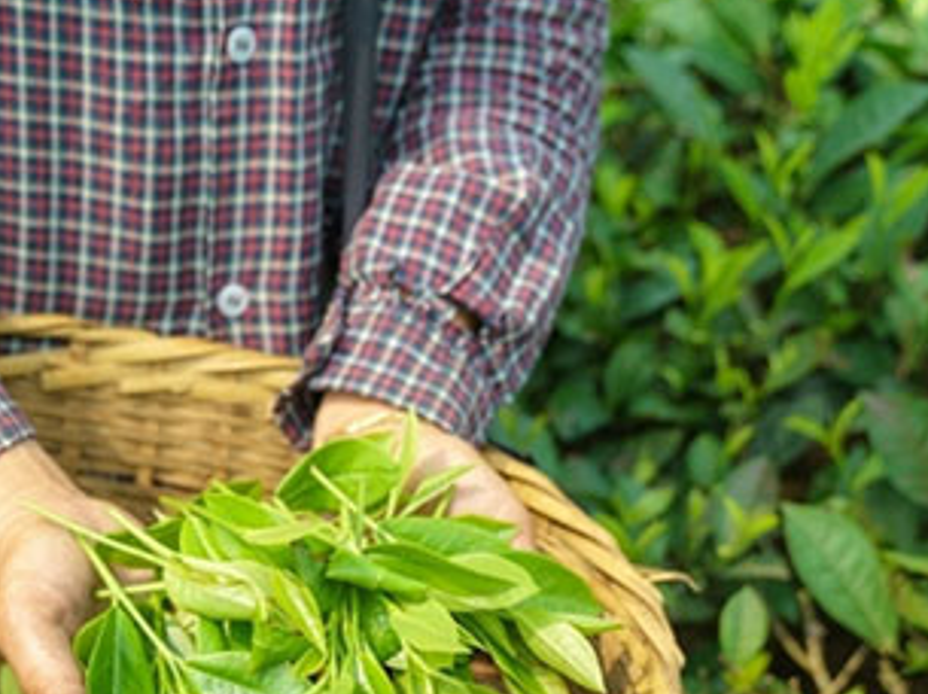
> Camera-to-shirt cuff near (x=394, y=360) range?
About 165 cm
